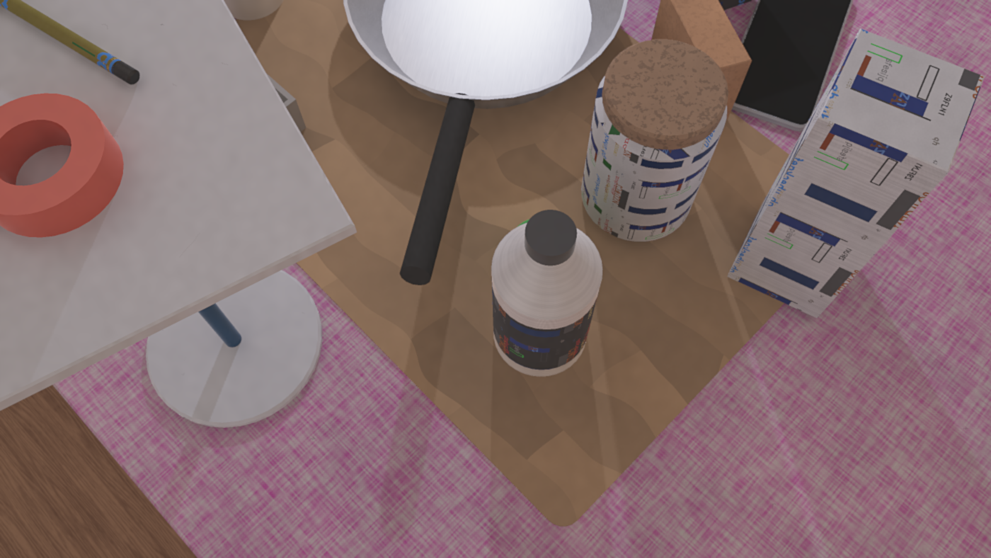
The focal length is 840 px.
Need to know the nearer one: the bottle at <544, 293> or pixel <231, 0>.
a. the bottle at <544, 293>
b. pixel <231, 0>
a
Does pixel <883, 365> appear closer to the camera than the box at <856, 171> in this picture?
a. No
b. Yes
a
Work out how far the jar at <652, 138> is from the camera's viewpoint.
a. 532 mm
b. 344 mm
a
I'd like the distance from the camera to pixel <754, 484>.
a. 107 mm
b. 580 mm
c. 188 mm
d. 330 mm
b
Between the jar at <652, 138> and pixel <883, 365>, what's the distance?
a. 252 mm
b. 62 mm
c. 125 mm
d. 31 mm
a
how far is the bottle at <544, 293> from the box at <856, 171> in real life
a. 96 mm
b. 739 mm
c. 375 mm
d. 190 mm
d
